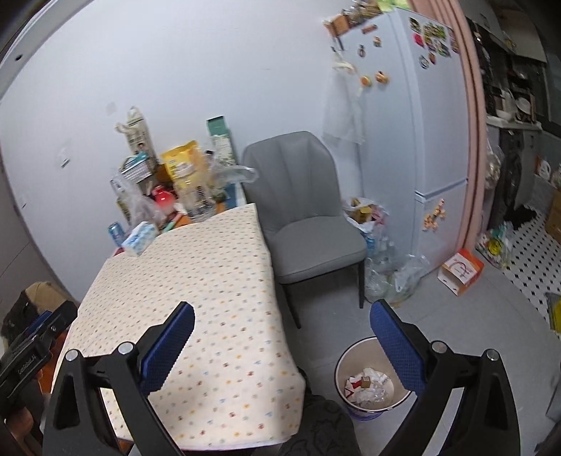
<question>Does the grey chair located at (x=310, y=222) sit beyond the 61 centimeters mark from the camera? Yes or no?</question>
<answer>yes</answer>
<question>Is the distance from the camera to the surface at (x=145, y=274) greater than the distance to the orange-white box located at (x=462, y=271)? Yes or no?</question>
<answer>no</answer>
<question>The fridge located at (x=408, y=142) farther than the round white waste bin located at (x=368, y=383) by?</question>
<answer>21.3 centimeters</answer>
